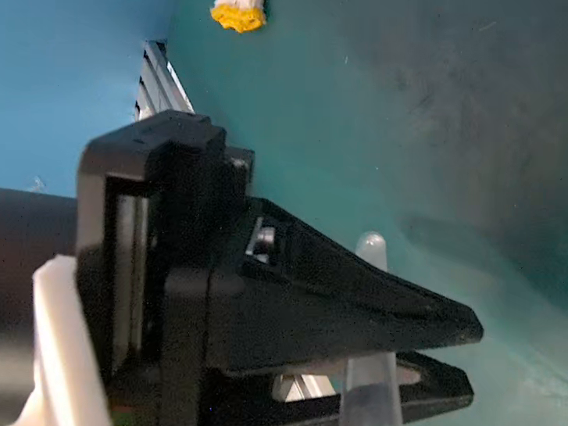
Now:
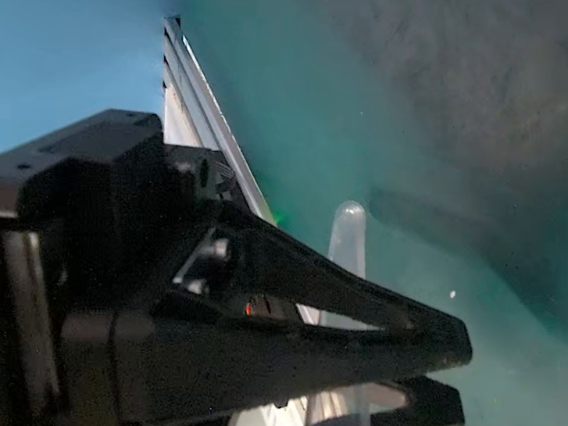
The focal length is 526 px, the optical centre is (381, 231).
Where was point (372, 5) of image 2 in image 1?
[395, 77]
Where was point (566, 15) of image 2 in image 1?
out of view
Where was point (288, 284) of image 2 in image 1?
moved
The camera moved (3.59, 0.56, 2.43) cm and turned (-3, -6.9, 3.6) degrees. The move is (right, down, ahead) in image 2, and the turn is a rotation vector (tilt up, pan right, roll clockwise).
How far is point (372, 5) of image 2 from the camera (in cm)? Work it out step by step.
Match in image 1: (395, 77)
Lens distortion: small, but non-square pixels can throw off triangulation
Depth by eye ≈ 22.2 cm
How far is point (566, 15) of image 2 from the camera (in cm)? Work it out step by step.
Match in image 1: out of view, so can't triangulate
Depth by eye ≈ 14.2 cm
